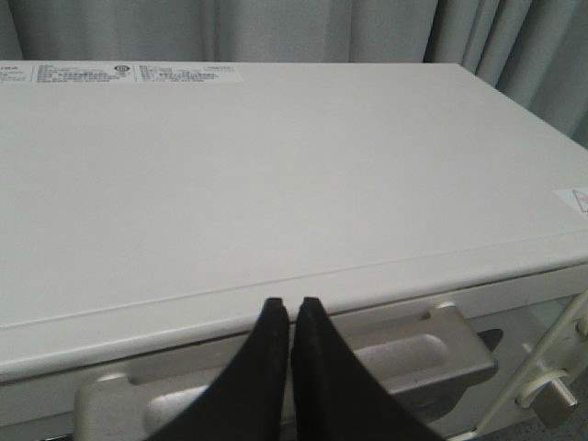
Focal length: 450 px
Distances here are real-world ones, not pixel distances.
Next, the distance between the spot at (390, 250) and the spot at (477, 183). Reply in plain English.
Approximately 0.078 m.
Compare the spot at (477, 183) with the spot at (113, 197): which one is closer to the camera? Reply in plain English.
The spot at (113, 197) is in front.
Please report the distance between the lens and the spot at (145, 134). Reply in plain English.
I'd say 0.218 m.
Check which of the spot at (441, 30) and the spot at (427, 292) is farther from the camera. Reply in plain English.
Looks like the spot at (441, 30).
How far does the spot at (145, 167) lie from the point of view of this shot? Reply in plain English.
0.196 m.
